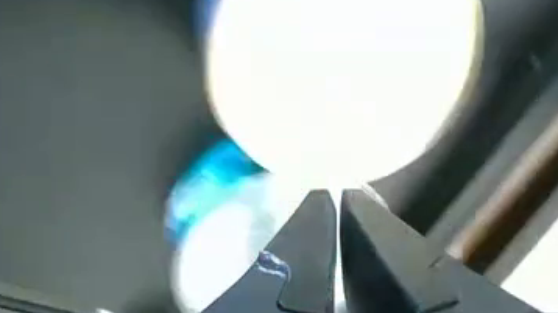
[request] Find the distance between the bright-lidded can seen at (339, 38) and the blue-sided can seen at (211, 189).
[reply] 7 centimetres
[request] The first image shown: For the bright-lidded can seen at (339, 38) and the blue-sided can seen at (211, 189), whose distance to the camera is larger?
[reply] the blue-sided can
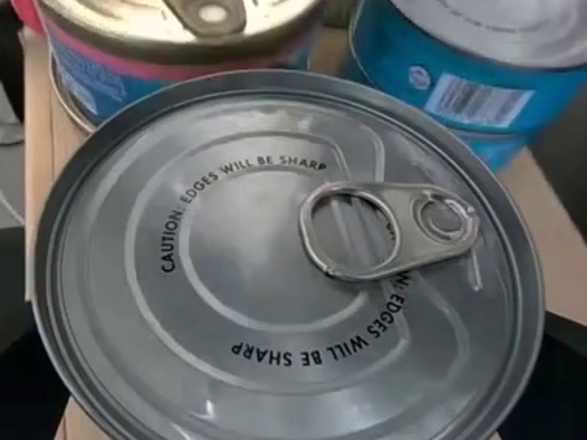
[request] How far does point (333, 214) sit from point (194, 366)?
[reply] 3 centimetres
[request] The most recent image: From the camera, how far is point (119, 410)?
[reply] 7 centimetres
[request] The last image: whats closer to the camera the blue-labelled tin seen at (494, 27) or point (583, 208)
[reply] the blue-labelled tin seen at (494, 27)
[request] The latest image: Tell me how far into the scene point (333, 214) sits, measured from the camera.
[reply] 9 centimetres
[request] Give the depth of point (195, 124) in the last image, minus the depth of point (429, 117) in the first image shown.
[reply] -9 centimetres
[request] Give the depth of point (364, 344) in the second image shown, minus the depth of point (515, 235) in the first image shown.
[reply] -19 centimetres
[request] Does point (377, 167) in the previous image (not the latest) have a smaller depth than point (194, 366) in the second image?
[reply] no
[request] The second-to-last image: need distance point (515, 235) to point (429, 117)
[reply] 12 centimetres
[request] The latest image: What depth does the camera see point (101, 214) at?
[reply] 8 centimetres
